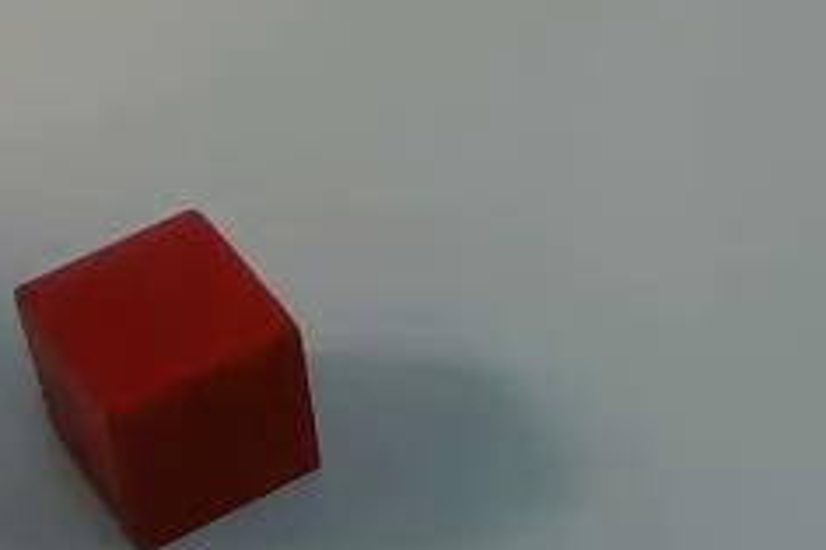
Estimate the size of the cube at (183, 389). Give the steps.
True size ≈ 6.7 cm
Endpoints: (112, 248), (241, 505)
Size in pixels = √((241 - 112)² + (505 - 248)²) = 288 px
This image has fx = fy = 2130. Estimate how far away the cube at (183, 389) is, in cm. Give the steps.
Depth = focal length · true size / size in pixels = 2130 · 6.7 / 288 = 49.6 cm
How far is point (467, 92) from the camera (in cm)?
60.8
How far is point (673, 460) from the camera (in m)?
0.51
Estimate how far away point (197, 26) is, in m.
0.64
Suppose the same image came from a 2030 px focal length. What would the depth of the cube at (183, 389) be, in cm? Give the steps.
Depth = focal length · true size / size in pixels = 2030 · 6.7 / 288 = 47.2 cm
